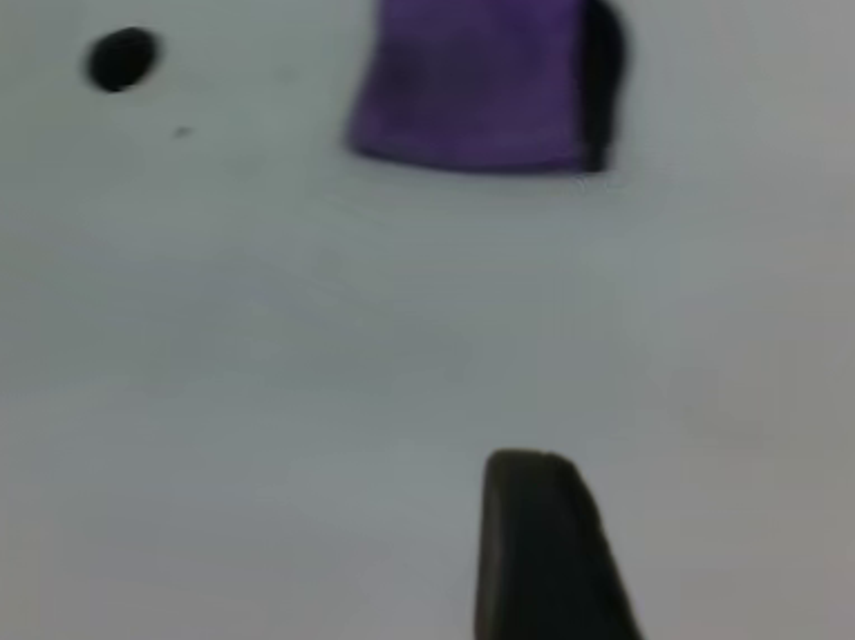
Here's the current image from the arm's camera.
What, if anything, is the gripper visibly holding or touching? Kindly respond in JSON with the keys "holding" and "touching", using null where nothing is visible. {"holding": null, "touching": null}
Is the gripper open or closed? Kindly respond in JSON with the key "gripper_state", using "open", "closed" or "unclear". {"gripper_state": "unclear"}
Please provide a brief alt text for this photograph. Blurry pale surface with purple and dark objects
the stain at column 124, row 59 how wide around 28 mm
